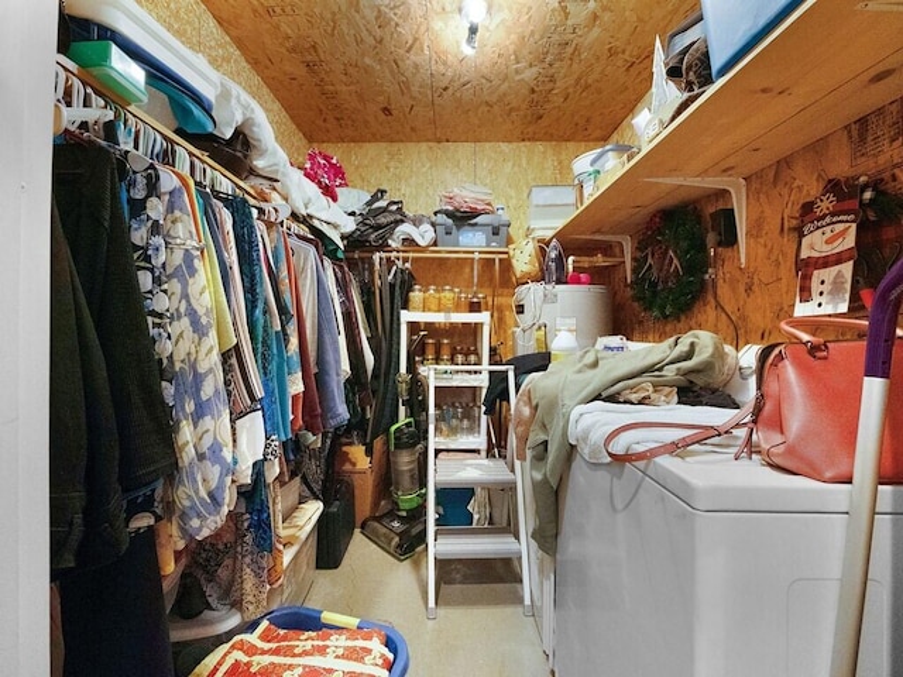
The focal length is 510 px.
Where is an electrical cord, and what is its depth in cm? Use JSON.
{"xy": [714, 287], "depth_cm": 171.2}
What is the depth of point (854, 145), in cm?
119.4
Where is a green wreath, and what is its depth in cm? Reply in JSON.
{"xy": [670, 264], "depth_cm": 192.7}
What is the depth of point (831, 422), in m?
0.795
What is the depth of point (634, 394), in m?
1.243
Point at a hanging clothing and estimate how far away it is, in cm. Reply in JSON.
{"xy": [195, 381], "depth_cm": 109.1}
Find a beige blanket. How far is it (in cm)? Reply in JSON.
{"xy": [603, 384], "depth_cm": 128.9}
